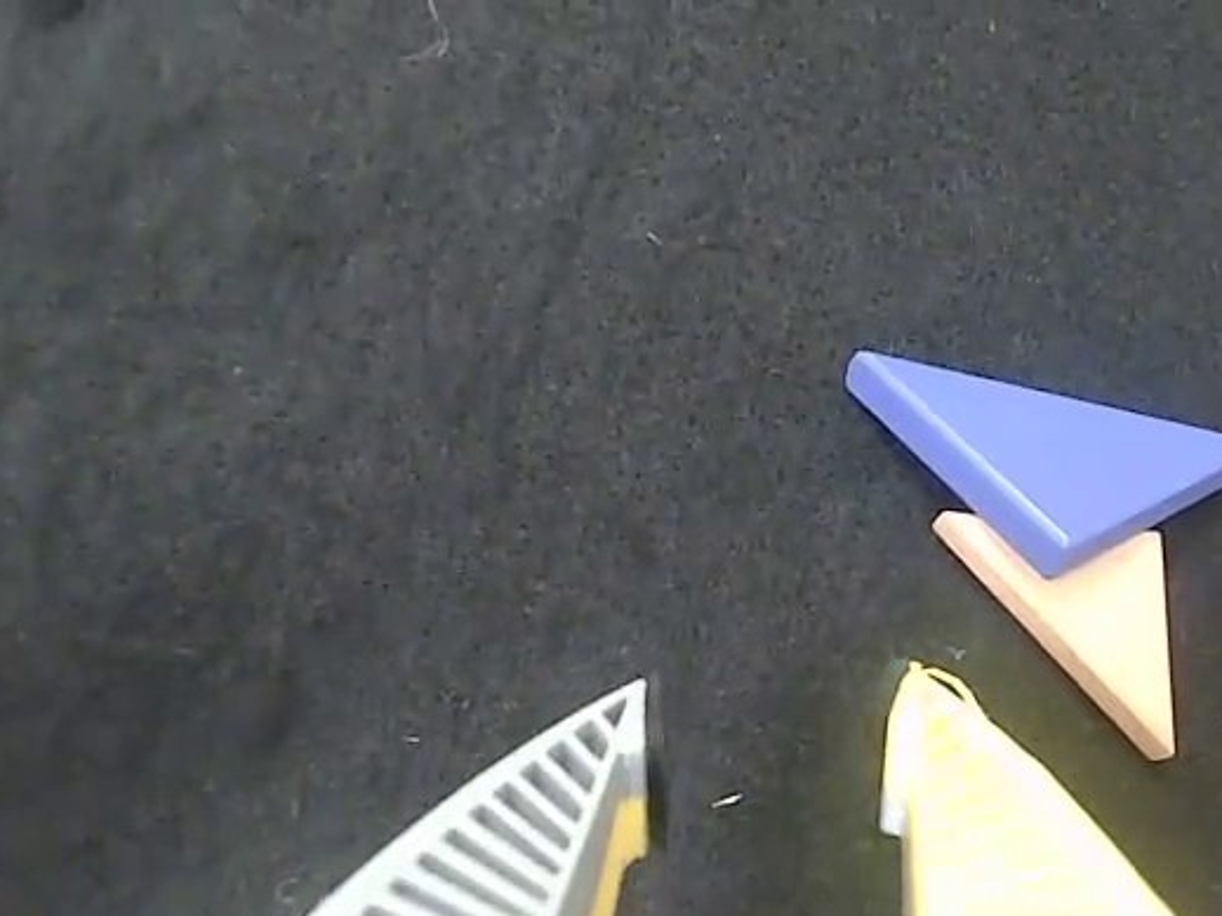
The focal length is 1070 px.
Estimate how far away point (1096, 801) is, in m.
0.163
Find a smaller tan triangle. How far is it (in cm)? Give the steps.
Position in the image: (1098, 618)
Opposite edges: (1045, 646), (1159, 537)
Apparent span = sqrt((1159 - 1045)^2 + (646 - 537)^2) = 158 px
Physical span ≈ 2.6 cm
Depth = focal length * physical span / apparent span = 1070 * 2.6 / 158 = 17.6 cm
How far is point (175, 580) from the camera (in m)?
0.164
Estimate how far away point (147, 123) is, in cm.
18.3
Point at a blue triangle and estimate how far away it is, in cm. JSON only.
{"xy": [1072, 476], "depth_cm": 16.6}
